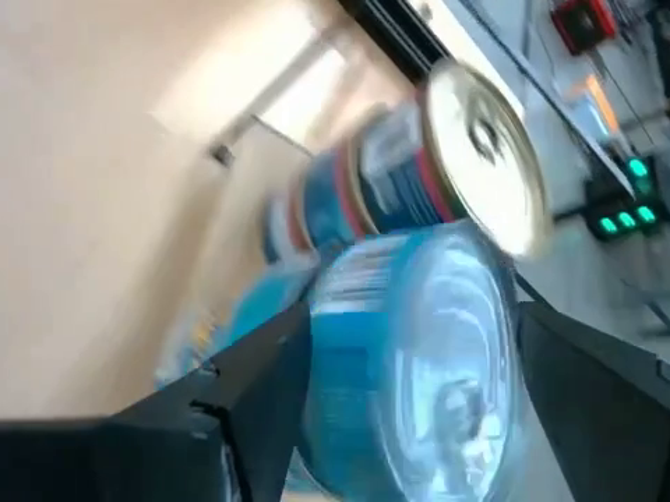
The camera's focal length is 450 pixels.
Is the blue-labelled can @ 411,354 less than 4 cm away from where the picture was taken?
no
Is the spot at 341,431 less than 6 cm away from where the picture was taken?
no
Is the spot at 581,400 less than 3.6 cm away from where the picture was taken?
no
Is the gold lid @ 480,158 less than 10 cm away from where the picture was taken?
no
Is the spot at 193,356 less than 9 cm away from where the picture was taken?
no
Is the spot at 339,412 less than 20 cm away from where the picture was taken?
yes
